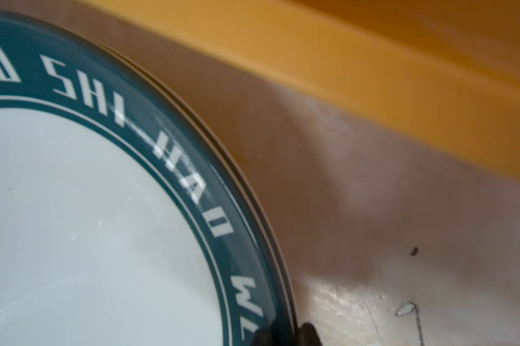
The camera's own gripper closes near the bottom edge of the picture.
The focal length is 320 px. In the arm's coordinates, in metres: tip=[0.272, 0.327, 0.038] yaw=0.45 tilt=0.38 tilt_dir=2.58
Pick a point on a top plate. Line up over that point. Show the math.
Top plate: pixel (65, 277)
Going straight down, the gripper lands at: (279, 342)
Offset right in the image ≈ -0.083 m
Offset up in the image ≈ 0.007 m
Image right, in the arm's axes = (cos(yaw), sin(yaw)) = (cos(0.45), sin(0.45)) = (0.900, 0.435)
Image up, in the arm's axes = (-sin(yaw), cos(yaw)) = (-0.435, 0.900)
Move = offset right × image right + offset up × image up = -0.083 × (0.900, 0.435) + 0.007 × (-0.435, 0.900) = (-0.078, -0.030) m
Target = tip + move = (0.272, 0.327) + (-0.078, -0.030) = (0.194, 0.297) m
Distance to move = √((-0.078)² + (-0.030)²) = 0.084 m
Lined up to begin with (within 0.02 m)? 0.084 ≥ 0.02, so no
